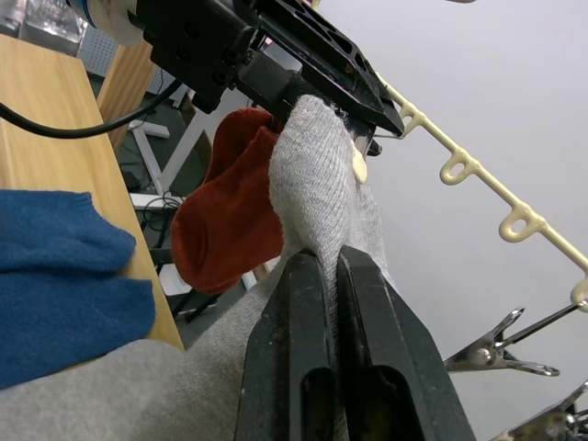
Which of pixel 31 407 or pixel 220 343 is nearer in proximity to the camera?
pixel 220 343

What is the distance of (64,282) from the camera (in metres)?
0.293

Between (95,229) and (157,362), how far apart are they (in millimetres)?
138

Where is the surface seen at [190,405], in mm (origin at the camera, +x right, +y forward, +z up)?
(-29, 97, -50)

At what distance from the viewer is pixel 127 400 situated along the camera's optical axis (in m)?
0.264

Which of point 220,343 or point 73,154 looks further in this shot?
point 73,154

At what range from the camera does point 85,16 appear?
15.5cm

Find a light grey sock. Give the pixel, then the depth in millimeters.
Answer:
[317, 175], 95 millimeters

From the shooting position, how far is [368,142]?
15.0 cm

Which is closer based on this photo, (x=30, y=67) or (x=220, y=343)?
(x=220, y=343)

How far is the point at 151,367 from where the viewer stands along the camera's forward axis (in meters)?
0.293

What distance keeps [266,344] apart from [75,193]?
1.165 ft

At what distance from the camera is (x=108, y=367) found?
272 millimetres

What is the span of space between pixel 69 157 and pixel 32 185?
58mm

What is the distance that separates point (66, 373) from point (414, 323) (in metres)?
0.276

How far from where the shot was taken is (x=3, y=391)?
22.2 cm

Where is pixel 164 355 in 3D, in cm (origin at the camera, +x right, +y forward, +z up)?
(-11.3, 30.8, -11.6)

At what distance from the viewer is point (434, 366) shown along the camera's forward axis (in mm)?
62
